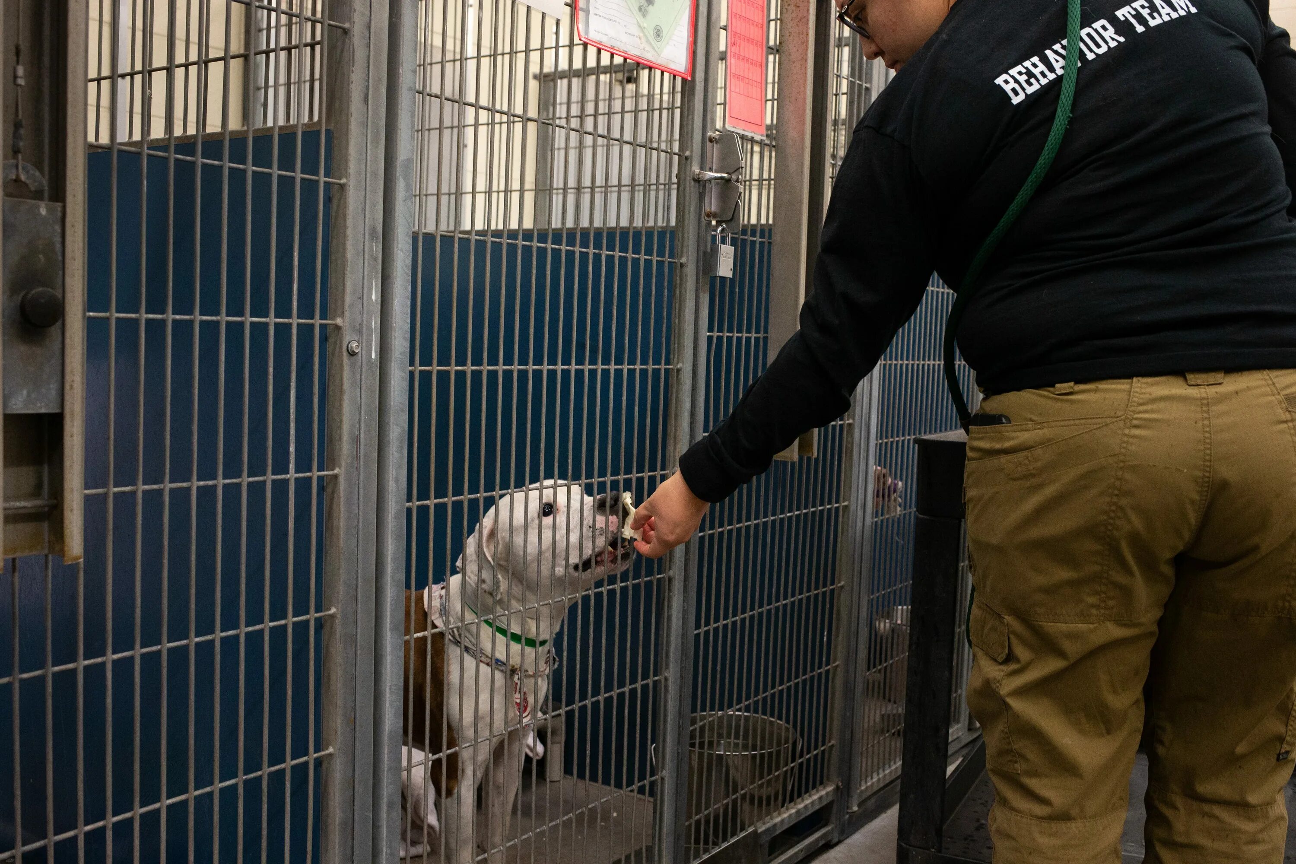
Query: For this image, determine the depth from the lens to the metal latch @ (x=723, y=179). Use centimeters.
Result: Around 261 centimeters.
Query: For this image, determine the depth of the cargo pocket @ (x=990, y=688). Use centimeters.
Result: Around 188 centimeters.
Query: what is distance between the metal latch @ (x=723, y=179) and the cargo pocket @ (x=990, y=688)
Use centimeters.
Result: Around 104 centimeters.
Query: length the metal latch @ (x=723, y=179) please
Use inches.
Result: Around 6 inches.
